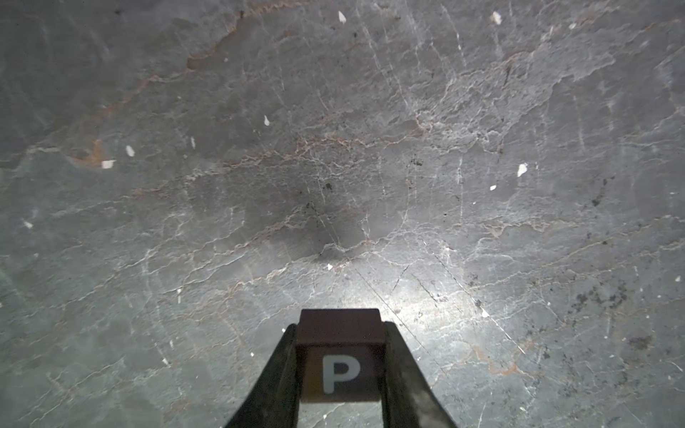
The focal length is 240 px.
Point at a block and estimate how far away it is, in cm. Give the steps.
Position in the image: (339, 336)
Edge pixels: (297, 355), (384, 355)
Span in pixels = 384 - 297 = 87 px
Actual span ≈ 2.8 cm
Depth = focal length · actual span / span in pixels = 240 · 2.8 / 87 = 7.7 cm
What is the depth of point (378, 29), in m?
0.109
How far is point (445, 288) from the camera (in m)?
0.131
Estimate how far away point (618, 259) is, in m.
0.127
